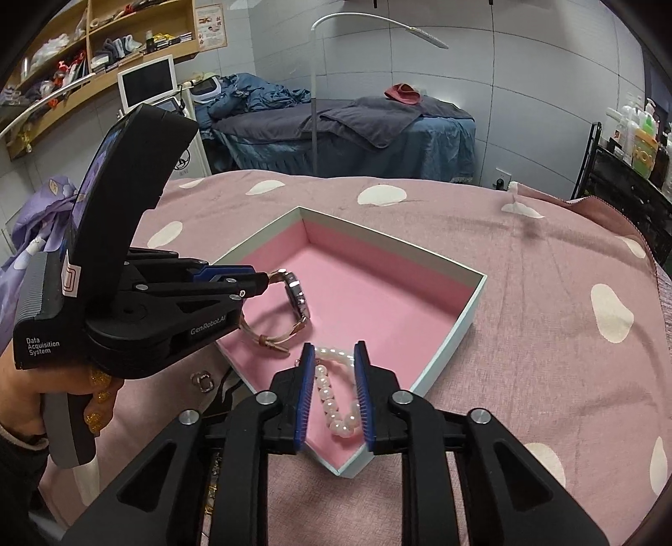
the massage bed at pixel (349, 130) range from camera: 69.5 centimeters
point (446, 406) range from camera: 14.3 centimeters
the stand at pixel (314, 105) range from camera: 60.1 centimeters
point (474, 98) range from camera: 85.2 centimeters
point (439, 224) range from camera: 27.0 centimeters
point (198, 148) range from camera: 118.1 centimeters
